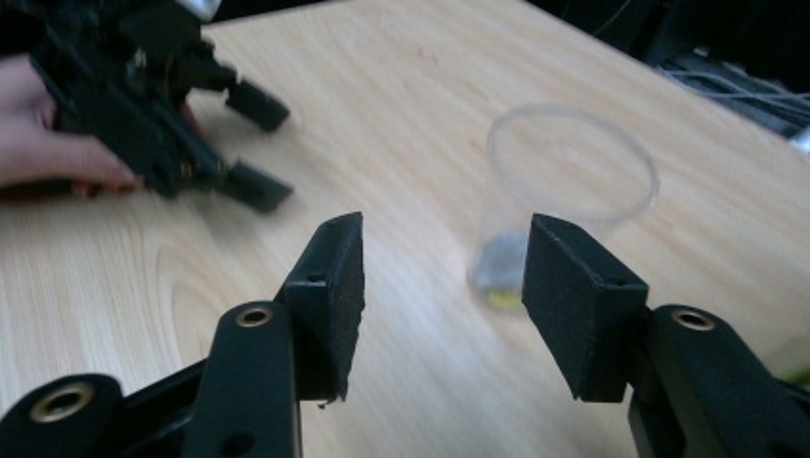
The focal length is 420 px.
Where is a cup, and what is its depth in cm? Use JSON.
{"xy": [572, 166], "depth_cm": 19.3}
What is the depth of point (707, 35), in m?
1.75
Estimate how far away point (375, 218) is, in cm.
26.5
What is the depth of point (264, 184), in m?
0.24
